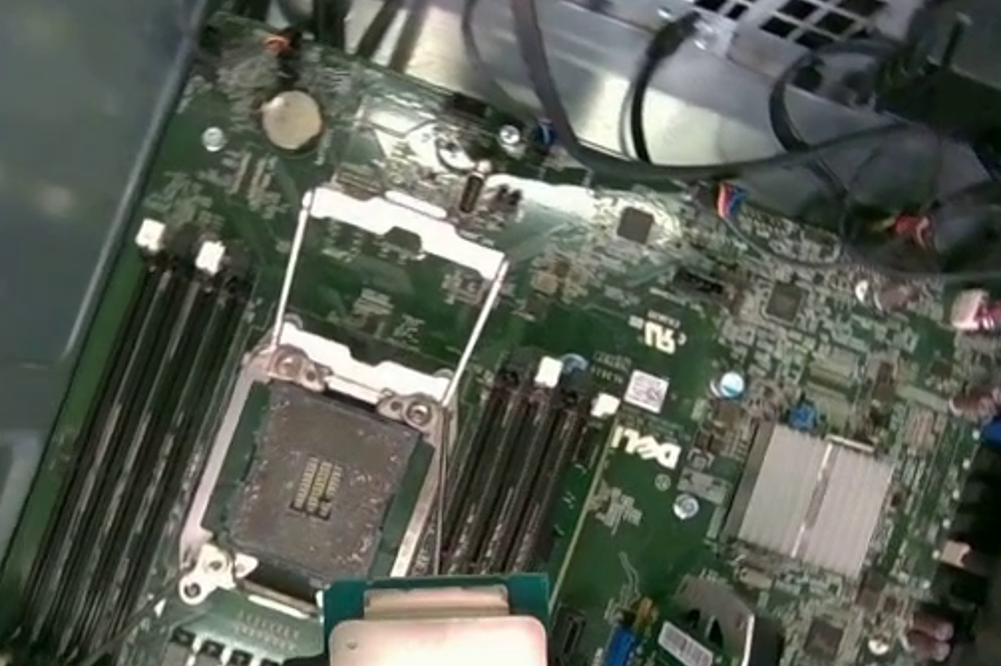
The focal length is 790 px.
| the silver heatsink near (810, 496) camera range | 25.7 centimetres |
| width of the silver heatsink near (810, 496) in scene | 4.5 centimetres |
